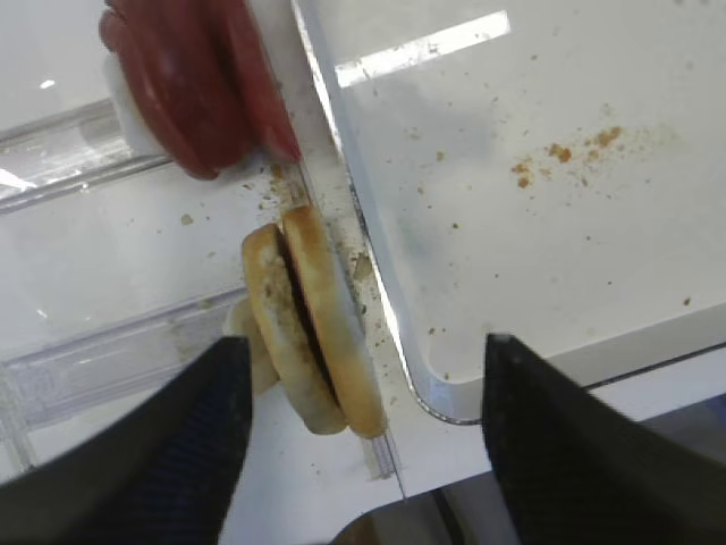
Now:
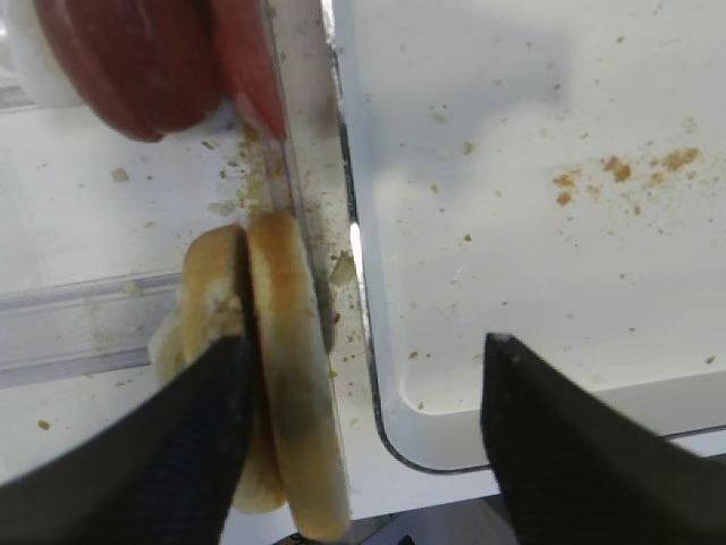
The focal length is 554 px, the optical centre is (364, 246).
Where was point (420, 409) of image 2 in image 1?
[446, 379]
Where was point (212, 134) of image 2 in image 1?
[249, 178]
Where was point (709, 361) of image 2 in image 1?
[686, 302]
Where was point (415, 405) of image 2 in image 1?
[441, 376]
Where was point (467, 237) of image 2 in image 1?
[455, 225]
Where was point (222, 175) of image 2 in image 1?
[260, 207]
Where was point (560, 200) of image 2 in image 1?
[521, 184]
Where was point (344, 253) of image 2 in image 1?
[361, 254]
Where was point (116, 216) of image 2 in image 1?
[186, 251]
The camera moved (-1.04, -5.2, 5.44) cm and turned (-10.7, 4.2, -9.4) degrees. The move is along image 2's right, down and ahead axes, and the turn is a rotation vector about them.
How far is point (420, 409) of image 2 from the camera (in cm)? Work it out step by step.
In image 1: (446, 379)
Lens distortion: small
With the camera's turn undone = (446, 379) rotated by (10.7, -4.2, 9.4) degrees = (390, 281)
Parallax in y = 281 - 409 = -128 px
Pixels from centre = 281 - 246 = 35 px
Depth = (focal length × move down - pixels from centre × move ahead) / parallax = (554 × (-5.2) - 35 × 5.44) / (-128) = (-2880.8 - 190.4) / (-128) = -3071.2 / (-128) = 24.0 cm
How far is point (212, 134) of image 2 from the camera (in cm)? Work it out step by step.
In image 1: (249, 178)
Lens distortion: small
With the camera's turn undone = (249, 178) rotated by (10.7, -4.2, 9.4) degrees = (222, 44)
Parallax in y = 44 - 134 = -90 px
Pixels from centre = 44 - 246 = -202 px
Depth = (focal length × move down - pixels from centre × move ahead) / parallax = (554 × (-5.2) - (-202) × 5.44) / (-90) = (-2880.8 - (-1098.88)) / (-90) = -1781.92 / (-90) = 19.8 cm
